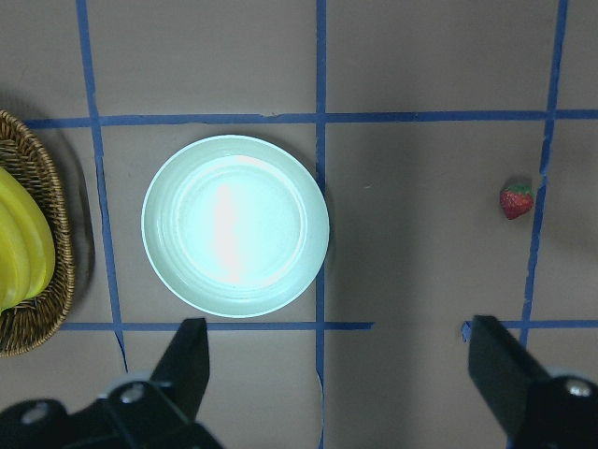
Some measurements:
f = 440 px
If I wanted my jaws lined up with the strawberry, how far would I slide sideways? Tell me briefly.

Estimate: 195mm to the right.

Along the approach vector, what's the offset from the TCP to the strawberry? Tell me briefly.

About 297mm along the axis.

